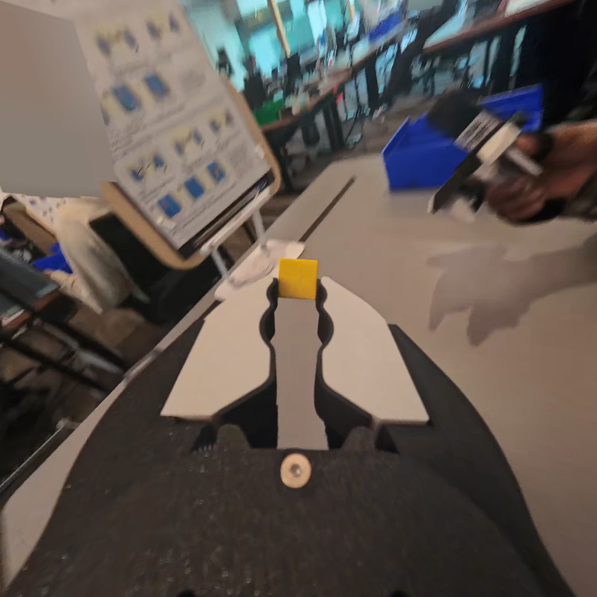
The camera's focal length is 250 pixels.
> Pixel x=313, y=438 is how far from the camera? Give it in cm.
32.8 centimeters.
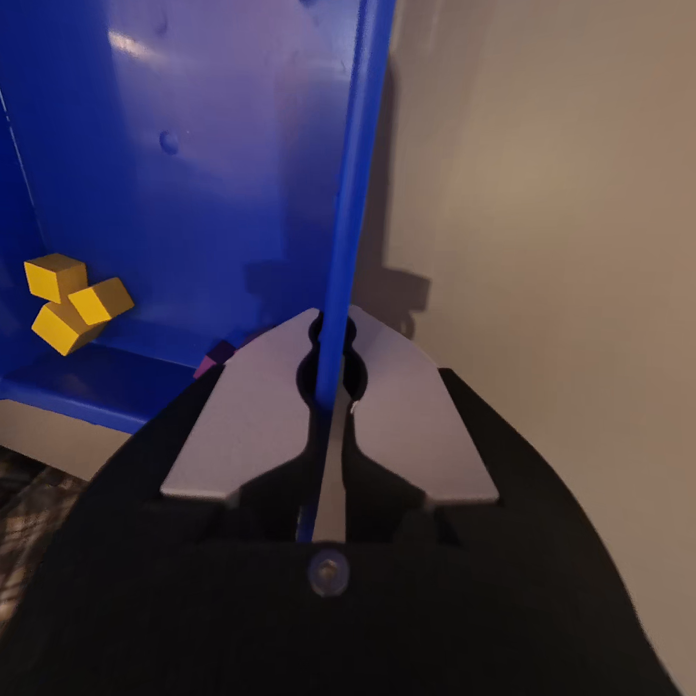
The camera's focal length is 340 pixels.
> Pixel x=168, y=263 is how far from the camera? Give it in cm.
18.0 centimeters.
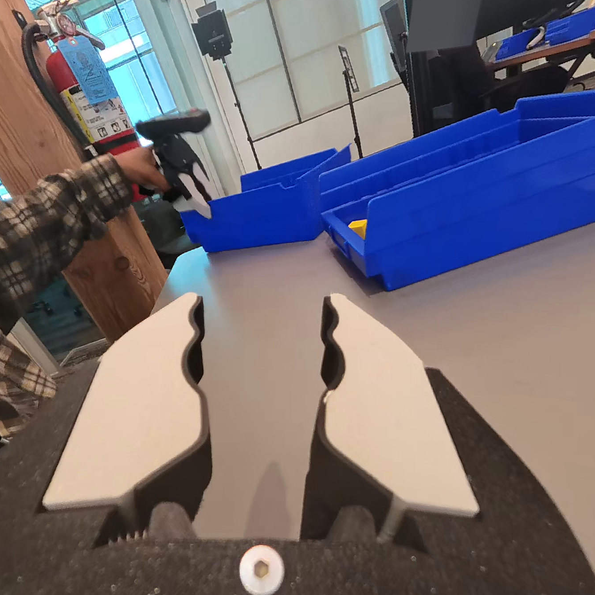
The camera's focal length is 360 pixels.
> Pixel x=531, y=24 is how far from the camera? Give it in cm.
380.8 centimeters.
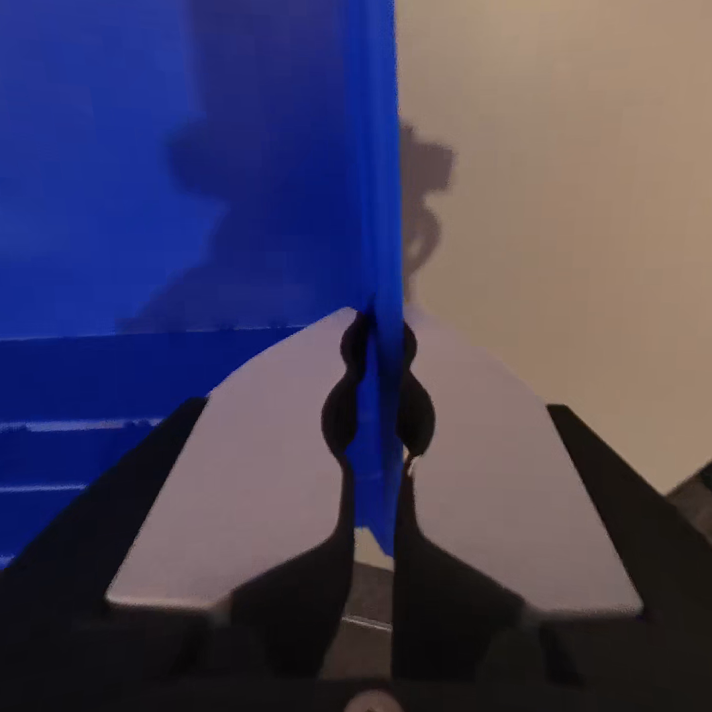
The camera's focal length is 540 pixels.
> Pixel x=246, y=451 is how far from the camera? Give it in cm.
8.5 centimeters.
